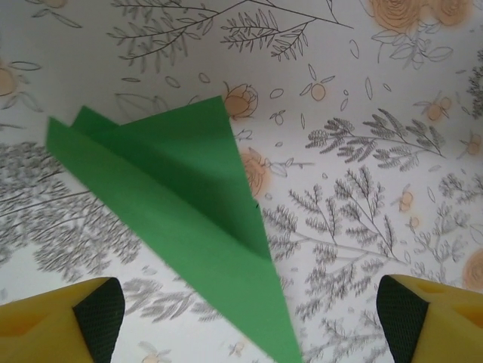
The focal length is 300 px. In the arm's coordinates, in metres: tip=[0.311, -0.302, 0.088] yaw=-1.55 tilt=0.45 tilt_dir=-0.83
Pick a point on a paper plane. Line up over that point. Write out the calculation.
Paper plane: at (174, 205)
Where the gripper would land: (205, 228)
Error right in the picture ≈ -0.016 m
Error up in the picture ≈ 0.014 m
Picture right, in the arm's axes = (cos(yaw), sin(yaw)) = (cos(-1.55), sin(-1.55)) = (0.021, -1.000)
Picture up, in the arm's axes = (-sin(yaw), cos(yaw)) = (1.000, 0.021)
Move = error right × picture right + error up × picture up = -0.016 × (0.021, -1.000) + 0.014 × (1.000, 0.021) = (0.014, 0.016) m
Target = tip + move = (0.311, -0.302) + (0.014, 0.016) = (0.325, -0.286) m
Distance to move = √(0.014² + 0.016²) = 0.021 m
Lined up before the move (within 0.02 m)? 0.021 ≥ 0.02, so no
